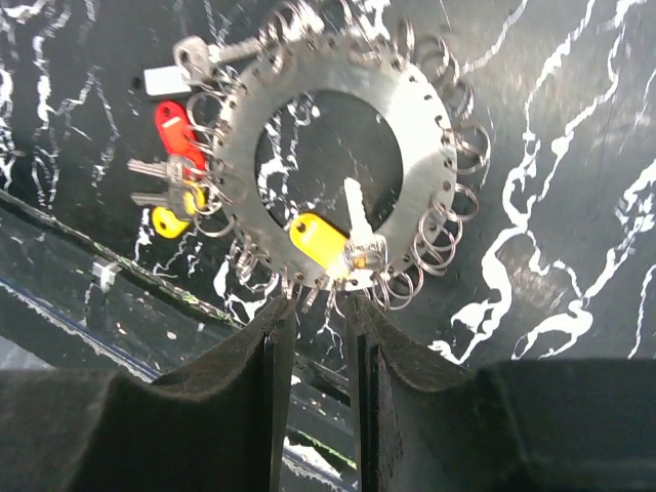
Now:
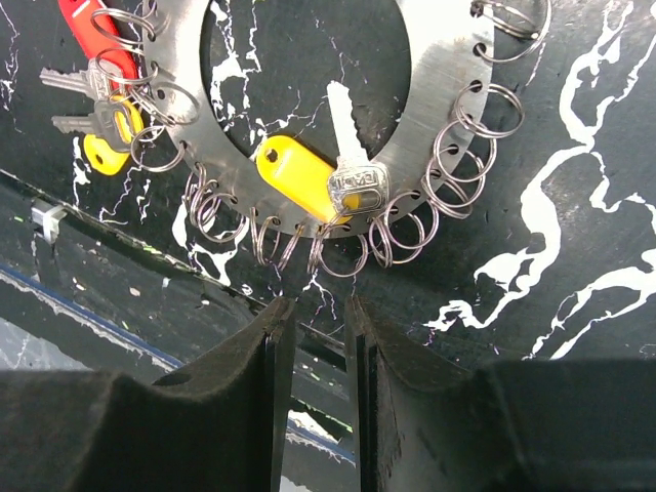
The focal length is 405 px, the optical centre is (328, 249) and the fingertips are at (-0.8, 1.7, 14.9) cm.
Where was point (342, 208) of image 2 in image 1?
[353, 267]
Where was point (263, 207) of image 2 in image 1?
[291, 266]
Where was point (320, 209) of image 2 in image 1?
[335, 268]
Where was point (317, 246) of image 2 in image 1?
[332, 296]
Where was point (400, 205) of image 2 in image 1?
[395, 266]
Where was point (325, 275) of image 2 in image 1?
[336, 320]
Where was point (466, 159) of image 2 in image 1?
[442, 234]
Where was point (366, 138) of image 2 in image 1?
[371, 218]
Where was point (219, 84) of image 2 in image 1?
[266, 176]
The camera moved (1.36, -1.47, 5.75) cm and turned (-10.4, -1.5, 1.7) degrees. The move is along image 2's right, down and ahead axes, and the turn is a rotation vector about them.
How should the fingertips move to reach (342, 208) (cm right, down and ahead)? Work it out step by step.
In image 1: (353, 267)
Lens distortion: small
With the camera's turn undone = (353, 267) rotated by (10.4, 1.5, -1.7) degrees = (363, 192)
Shift in x = 363 - 342 = 21 px
Pixels from centre = 363 - 328 = 35 px
Depth = (focal length * move right - pixels from centre * move ahead) / shift = (405 * 1.36 - 35 * 5.75) / 21 = (550.8 - 201.25) / 21 = 349.55 / 21 = 16.6 cm
Right of the camera = (x - centre x) * depth / focal length = (342 - 328) * 16.6 / 405 = 0.6 cm
Down from the camera = (y - centre y) * depth / focal length = (208 - 249) * 16.6 / 405 = -1.7 cm
Offset = (right, down, depth) - fingertips = (0.6, -1.7, 16.6) - (-0.8, 1.7, 14.9) = (1.4, -3.4, 1.7) cm
Is that point where the fingertips would close? no
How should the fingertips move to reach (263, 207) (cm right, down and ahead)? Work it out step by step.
In image 1: (291, 266)
Lens distortion: small
With the camera's turn undone = (291, 266) rotated by (10.4, 1.5, -1.7) degrees = (301, 193)
Shift in x = 301 - 263 = 38 px
Pixels from centre = 301 - 328 = -27 px
Depth = (focal length * move right - pixels from centre * move ahead) / shift = (405 * 1.36 - (-27) * 5.75) / 38 = (550.8 - (-155.25)) / 38 = 706.05 / 38 = 18.6 cm
Right of the camera = (x - centre x) * depth / focal length = (263 - 328) * 18.6 / 405 = -3.0 cm
Down from the camera = (y - centre y) * depth / focal length = (207 - 249) * 18.6 / 405 = -1.9 cm
Offset = (right, down, depth) - fingertips = (-3.0, -1.9, 18.6) - (-0.8, 1.7, 14.9) = (-2.2, -3.6, 3.7) cm
Is that point where the fingertips would close? no
